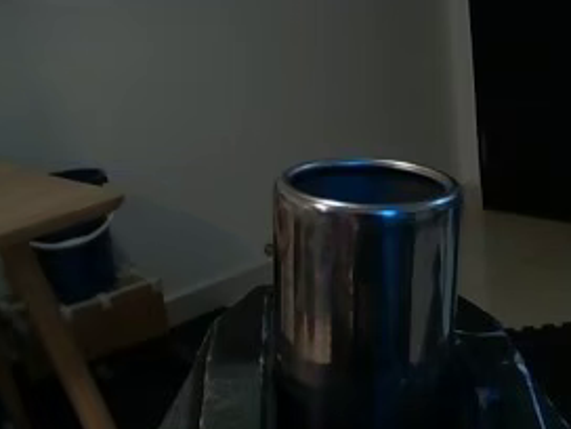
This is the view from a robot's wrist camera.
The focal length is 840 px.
(1) Quick one: depth of the spot at (326,360)?
A. 7.7 centimetres
B. 15.1 centimetres
Solution: A.
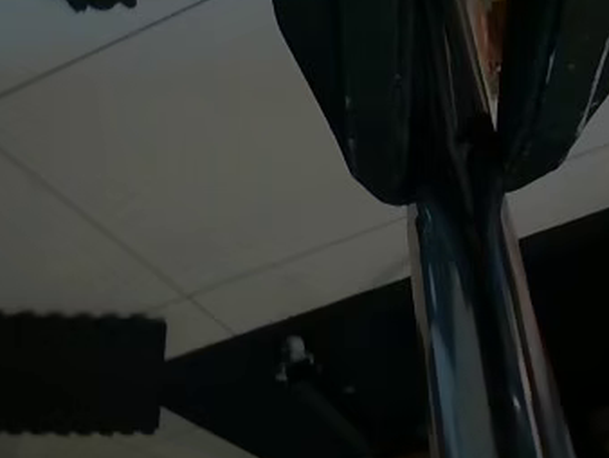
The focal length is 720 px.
(2) Quick one: depth of the spot at (26,80)?
A. 88.3 centimetres
B. 53.0 centimetres
Solution: A.
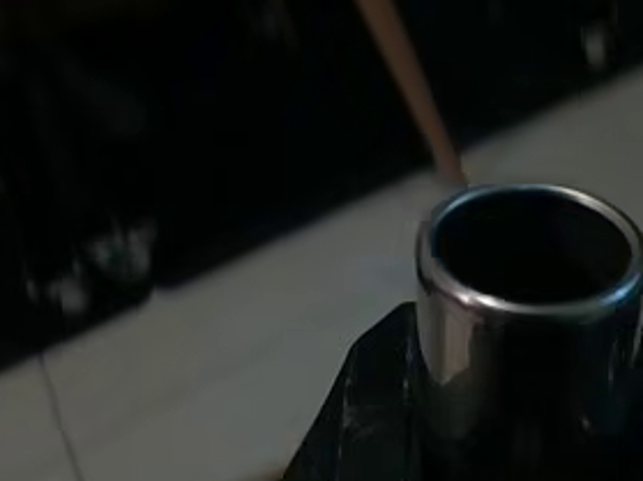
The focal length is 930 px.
(3) Quick one: depth of the spot at (512,424)?
A. 6.9 centimetres
B. 3.3 centimetres
Solution: A.
